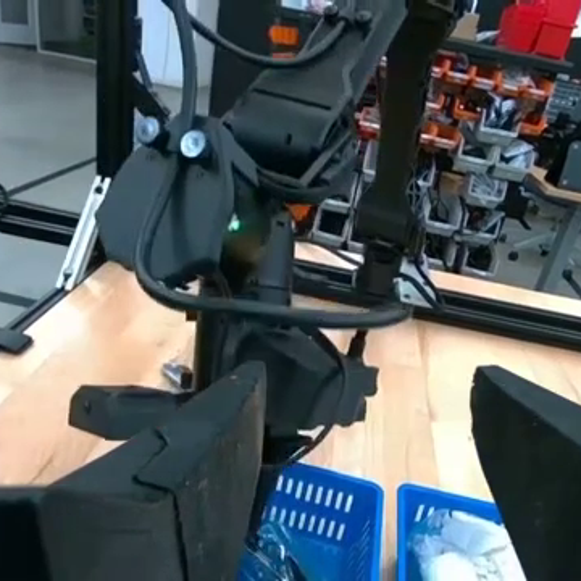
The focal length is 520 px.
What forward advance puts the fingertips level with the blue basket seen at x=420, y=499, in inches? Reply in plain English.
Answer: The fingertips would draw level with the blue basket seen at x=420, y=499 after a forward move of 7.1 in.
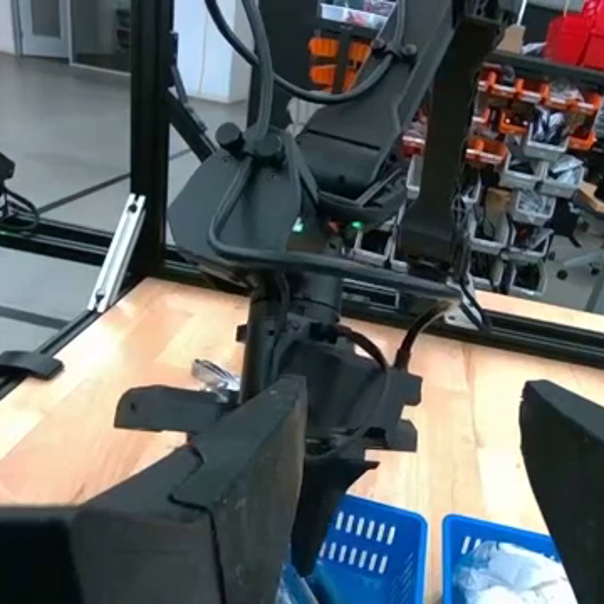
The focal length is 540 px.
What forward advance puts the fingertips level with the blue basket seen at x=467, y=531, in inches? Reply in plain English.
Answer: The fingertips would draw level with the blue basket seen at x=467, y=531 after a forward move of 7.0 in.
